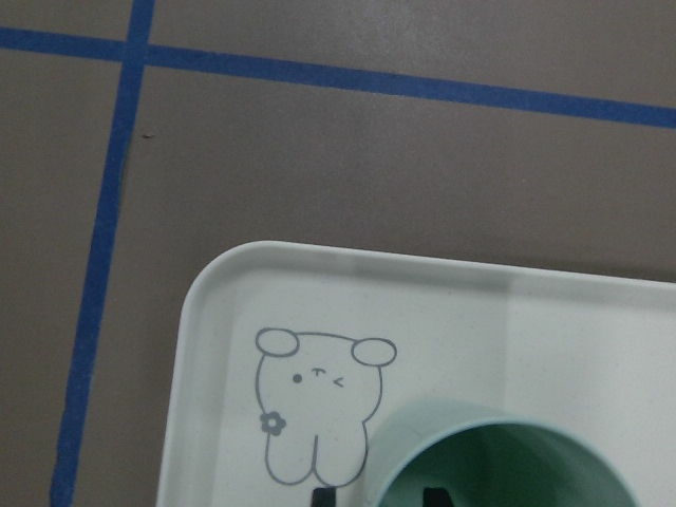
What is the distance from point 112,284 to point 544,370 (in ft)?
0.63

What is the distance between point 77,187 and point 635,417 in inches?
10.41

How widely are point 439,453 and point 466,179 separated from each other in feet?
0.39

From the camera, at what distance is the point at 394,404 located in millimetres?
208

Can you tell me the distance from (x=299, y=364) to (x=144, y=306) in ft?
0.23

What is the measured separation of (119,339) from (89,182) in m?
0.07

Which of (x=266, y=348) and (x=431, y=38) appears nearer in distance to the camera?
(x=266, y=348)

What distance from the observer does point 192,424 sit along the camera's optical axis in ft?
0.67

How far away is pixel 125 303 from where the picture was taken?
0.21 meters

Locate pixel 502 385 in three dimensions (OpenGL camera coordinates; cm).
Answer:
(7.1, -5.8, -21.1)

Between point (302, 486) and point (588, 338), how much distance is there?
139 mm

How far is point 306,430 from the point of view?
0.20m

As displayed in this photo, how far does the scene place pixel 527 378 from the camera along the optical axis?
0.21 m

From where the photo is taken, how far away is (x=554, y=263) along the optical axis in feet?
0.72

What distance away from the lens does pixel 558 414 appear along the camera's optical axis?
0.21 m

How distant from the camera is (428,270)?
0.21 m

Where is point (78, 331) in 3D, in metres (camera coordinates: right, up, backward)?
(-0.111, -0.034, -0.208)

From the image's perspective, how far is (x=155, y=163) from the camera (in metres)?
0.22

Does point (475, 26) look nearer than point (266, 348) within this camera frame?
No

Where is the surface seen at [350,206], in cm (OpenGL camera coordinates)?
(0.5, 2.0, -21.9)
